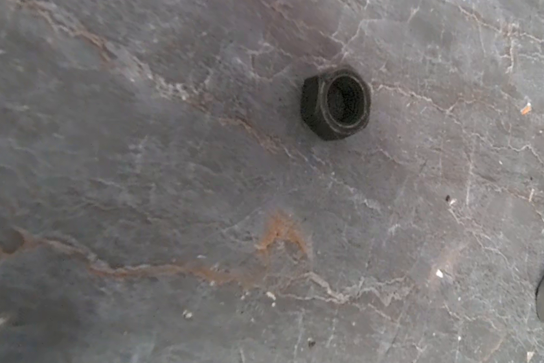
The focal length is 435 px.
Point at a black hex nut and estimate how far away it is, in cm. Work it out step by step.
Pixel: (336, 105)
Edge pixels: (299, 109), (370, 99)
Apparent span = √((370 − 299)² + (109 − 99)²) = 72 px
Real span ≈ 2.4 cm
Depth = focal length × real span ÷ apparent span = 435 × 2.4 ÷ 72 = 14.5 cm
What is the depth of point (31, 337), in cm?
10.2
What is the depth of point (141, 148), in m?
0.116
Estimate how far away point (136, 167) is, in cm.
11.6
